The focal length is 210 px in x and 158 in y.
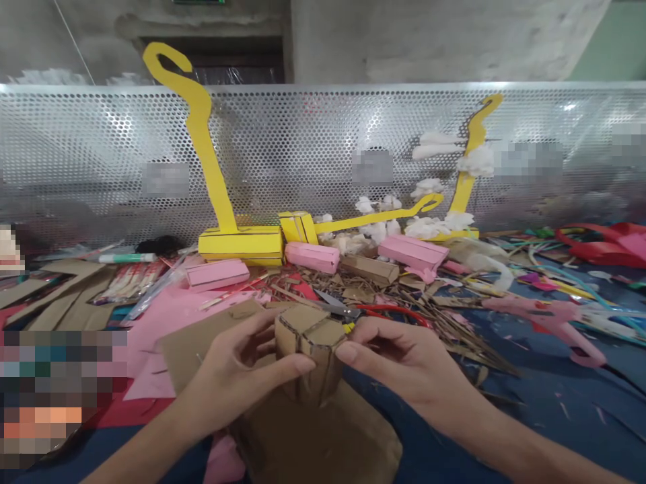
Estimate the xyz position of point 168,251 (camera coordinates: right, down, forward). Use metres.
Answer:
(-0.426, 0.035, 0.540)

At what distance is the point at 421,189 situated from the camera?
1.938ft

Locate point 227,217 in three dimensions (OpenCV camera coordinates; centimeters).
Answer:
(-21.7, -7.3, 45.9)

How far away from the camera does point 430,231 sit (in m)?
0.561

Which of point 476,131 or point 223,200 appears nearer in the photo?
point 223,200

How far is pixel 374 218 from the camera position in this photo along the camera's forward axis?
56.9 centimetres

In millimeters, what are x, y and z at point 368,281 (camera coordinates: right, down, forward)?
(93, 110, 463)

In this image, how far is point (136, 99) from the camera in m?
0.812

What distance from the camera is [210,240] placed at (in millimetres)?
456

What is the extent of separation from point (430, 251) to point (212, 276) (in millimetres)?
468

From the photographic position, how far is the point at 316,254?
1.512ft

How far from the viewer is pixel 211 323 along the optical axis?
33.5 centimetres

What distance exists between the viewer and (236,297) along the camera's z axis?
40.6 centimetres

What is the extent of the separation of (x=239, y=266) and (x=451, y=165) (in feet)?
2.078

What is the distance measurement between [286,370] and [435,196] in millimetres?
604

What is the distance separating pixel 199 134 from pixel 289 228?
0.297 m

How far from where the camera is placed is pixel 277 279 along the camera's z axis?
461mm

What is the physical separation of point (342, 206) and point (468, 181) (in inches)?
12.44

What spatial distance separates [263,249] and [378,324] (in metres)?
0.326

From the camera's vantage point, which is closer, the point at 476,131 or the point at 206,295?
the point at 206,295
